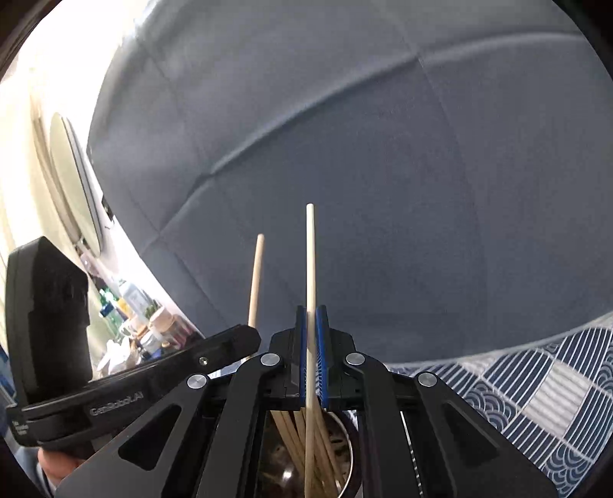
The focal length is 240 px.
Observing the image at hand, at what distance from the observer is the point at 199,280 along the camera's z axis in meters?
0.356

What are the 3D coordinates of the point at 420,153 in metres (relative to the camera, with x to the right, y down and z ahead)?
(0.077, -0.068, 0.134)

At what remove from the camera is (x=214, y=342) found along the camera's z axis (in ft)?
0.374

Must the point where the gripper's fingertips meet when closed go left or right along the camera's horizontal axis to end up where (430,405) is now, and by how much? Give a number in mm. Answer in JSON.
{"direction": "right", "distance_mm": 36}

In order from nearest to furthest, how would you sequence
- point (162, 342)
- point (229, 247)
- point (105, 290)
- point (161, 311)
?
point (229, 247) < point (161, 311) < point (162, 342) < point (105, 290)

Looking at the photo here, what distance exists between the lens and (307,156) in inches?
6.63

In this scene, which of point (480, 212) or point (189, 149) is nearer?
point (480, 212)

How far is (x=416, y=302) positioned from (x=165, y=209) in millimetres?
332

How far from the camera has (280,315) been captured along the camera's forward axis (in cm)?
31.0

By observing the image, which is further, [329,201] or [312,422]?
[329,201]

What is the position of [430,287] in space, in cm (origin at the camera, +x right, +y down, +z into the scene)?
(11.3, 2.9, 19.1)

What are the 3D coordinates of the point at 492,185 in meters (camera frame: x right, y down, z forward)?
(0.131, -0.048, 0.121)

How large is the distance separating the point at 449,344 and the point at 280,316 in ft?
0.729

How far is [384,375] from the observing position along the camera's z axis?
68mm

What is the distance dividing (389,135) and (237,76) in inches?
5.13

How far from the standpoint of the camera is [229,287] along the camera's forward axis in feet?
1.064

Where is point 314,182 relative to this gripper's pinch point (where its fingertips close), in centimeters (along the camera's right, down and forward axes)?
(0.6, -9.3, 5.0)

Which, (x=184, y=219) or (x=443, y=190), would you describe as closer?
(x=443, y=190)

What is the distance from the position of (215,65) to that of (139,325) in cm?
76.8

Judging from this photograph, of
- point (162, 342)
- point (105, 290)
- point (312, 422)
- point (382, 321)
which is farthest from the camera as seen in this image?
point (105, 290)

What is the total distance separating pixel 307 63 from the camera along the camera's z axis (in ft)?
0.407

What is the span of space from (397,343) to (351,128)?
235 mm

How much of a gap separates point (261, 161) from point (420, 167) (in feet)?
0.411

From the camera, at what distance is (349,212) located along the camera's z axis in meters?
0.183

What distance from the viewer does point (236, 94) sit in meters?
0.156

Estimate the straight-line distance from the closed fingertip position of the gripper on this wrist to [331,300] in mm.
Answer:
126

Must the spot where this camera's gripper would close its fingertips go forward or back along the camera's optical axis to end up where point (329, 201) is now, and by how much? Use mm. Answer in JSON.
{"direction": "forward", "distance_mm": 55}
